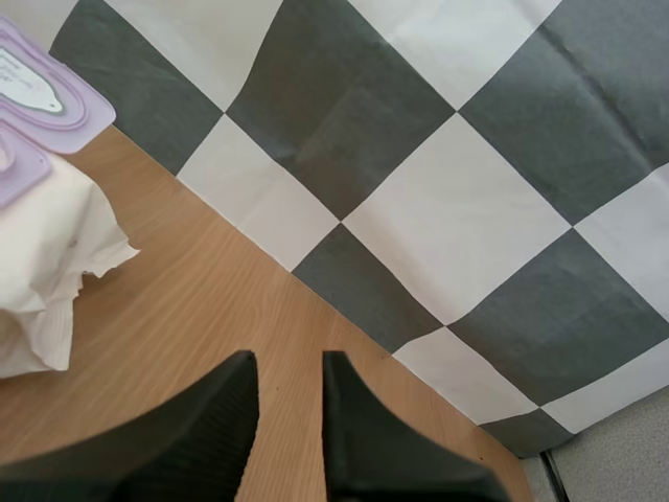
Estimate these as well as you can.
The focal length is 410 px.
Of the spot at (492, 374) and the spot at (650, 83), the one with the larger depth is the spot at (492, 374).
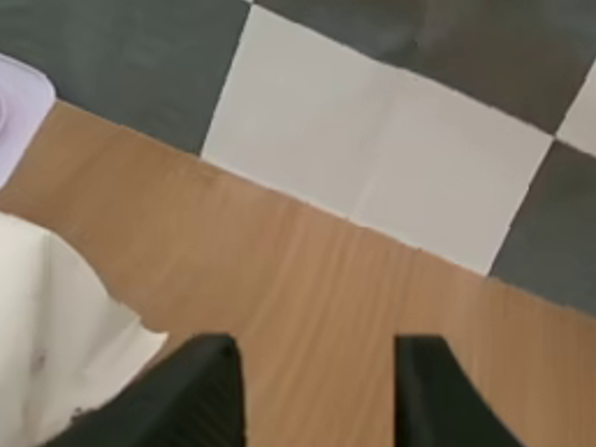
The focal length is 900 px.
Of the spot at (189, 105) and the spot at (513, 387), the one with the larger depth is the spot at (189, 105).
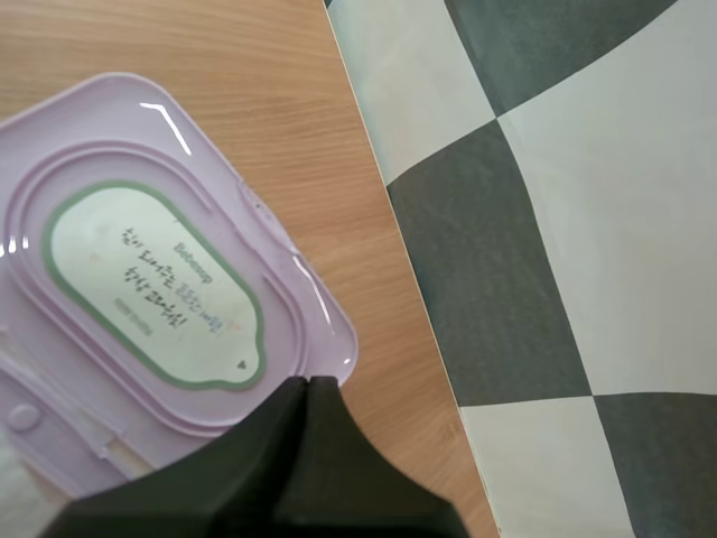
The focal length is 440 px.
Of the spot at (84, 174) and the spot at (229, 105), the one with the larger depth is the spot at (229, 105).
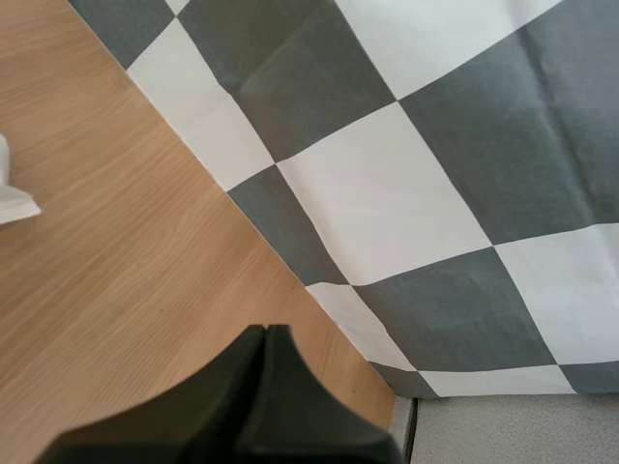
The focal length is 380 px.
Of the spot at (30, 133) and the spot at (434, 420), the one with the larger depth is the spot at (434, 420).
